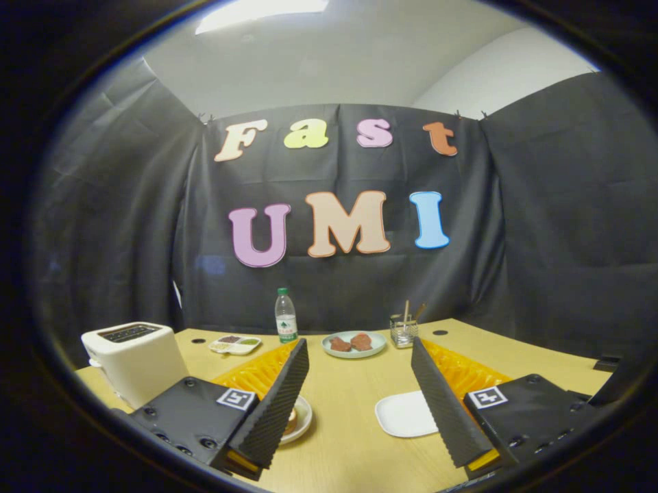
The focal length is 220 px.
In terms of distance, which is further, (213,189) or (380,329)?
(213,189)

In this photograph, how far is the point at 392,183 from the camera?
1015 millimetres

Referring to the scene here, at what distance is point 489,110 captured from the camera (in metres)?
0.963

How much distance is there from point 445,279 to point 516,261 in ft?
1.433

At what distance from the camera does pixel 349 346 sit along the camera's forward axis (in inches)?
25.28

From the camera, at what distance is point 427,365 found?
3.85 inches

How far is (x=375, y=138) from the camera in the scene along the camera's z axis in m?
1.052

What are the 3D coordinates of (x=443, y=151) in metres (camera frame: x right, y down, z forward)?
(0.609, -0.622, 1.030)

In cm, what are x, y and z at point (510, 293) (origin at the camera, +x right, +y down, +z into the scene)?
(93.7, 28.0, 87.3)

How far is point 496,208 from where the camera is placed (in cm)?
94.8

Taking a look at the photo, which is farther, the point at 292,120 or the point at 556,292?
the point at 292,120

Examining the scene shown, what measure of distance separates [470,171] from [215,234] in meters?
1.393

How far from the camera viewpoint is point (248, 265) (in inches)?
39.39

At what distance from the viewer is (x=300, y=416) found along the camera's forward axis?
0.275 meters

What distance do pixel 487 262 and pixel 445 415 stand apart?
1.135 m

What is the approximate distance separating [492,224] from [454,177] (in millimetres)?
358

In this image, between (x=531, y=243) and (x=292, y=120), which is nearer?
(x=531, y=243)
